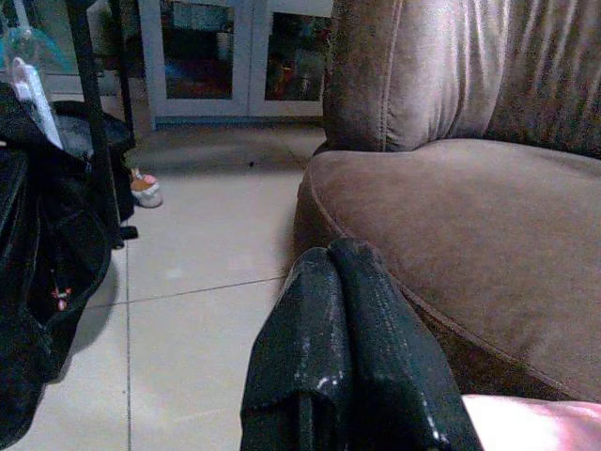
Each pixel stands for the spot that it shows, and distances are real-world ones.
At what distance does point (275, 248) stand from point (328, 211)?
49.3 cm

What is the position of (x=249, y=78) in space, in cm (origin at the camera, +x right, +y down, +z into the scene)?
(-20.4, -54.5, 139.9)

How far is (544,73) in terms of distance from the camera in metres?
0.625

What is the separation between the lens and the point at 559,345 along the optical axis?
290 millimetres

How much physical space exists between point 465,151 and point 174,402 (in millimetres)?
585

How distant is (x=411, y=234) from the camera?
1.234 ft

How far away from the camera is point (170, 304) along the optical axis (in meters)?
0.747

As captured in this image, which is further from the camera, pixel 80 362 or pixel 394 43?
pixel 80 362

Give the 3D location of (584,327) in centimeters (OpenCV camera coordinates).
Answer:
(21.7, 7.9, 29.3)

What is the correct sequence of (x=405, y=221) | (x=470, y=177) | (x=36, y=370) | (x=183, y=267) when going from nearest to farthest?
1. (x=405, y=221)
2. (x=470, y=177)
3. (x=36, y=370)
4. (x=183, y=267)

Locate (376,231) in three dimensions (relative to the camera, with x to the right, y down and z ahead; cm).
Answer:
(7.4, 0.6, 39.1)

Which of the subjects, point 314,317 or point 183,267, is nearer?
point 314,317

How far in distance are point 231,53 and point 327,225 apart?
1.129m

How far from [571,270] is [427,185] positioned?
16.6cm

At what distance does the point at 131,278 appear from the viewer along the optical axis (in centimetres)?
79.1

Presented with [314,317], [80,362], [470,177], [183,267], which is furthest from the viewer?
[183,267]

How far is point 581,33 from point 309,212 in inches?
21.29

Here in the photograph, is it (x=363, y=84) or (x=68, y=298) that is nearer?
(x=363, y=84)

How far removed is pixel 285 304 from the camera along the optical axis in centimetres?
6.9

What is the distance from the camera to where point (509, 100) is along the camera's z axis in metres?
0.643

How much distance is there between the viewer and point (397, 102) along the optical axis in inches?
19.67

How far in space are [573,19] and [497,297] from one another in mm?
556

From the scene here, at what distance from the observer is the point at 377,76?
47.8 cm
